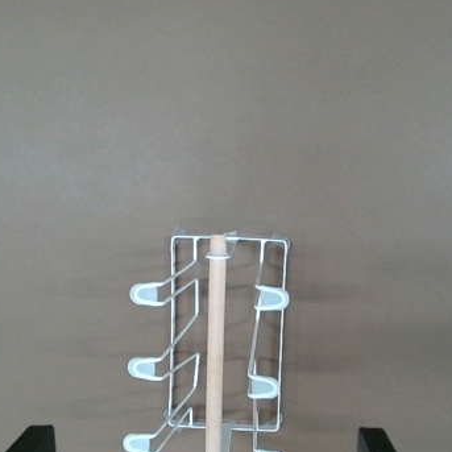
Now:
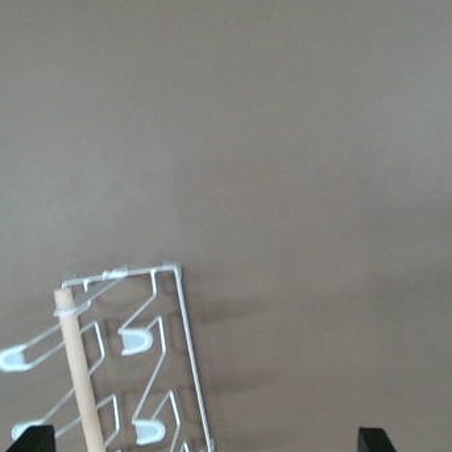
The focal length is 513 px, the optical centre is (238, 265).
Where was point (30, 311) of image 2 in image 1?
[137, 257]
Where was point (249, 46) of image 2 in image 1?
[400, 47]
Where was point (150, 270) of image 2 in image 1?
[261, 240]
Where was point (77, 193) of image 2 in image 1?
[205, 152]
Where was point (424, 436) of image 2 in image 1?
out of view
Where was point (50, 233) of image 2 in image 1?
[170, 186]
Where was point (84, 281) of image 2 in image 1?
[194, 238]
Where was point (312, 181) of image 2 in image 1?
[432, 186]
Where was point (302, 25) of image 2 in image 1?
out of view
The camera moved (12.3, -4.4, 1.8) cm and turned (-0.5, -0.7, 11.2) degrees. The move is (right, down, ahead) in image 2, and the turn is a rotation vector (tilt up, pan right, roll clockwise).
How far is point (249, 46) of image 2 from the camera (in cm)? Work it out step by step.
Same point in image 1: (400, 47)
Lens distortion: small
With the camera's turn undone = (400, 47) rotated by (0.5, 0.7, -11.2) degrees = (361, 13)
Parallax in x = 361 - 249 = 112 px
Pixels from centre = 361 - 238 = 123 px
Depth = (focal length * move right - pixels from centre * move ahead) / parallax = (513 * 12.3 - 123 * 1.8) / 112 = (6309.9 - 221.4) / 112 = 6088.5 / 112 = 54.4 cm
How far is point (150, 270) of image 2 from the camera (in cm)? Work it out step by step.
Same point in image 1: (261, 240)
Lens distortion: small
With the camera's turn undone = (261, 240) rotated by (0.5, 0.7, -11.2) degrees = (262, 231)
Parallax in x = 262 - 150 = 112 px
Pixels from centre = 262 - 238 = 24 px
Depth = (focal length * move right - pixels from centre * move ahead) / parallax = (513 * 12.3 - 24 * 1.8) / 112 = (6309.9 - 43.2) / 112 = 6266.7 / 112 = 56.0 cm
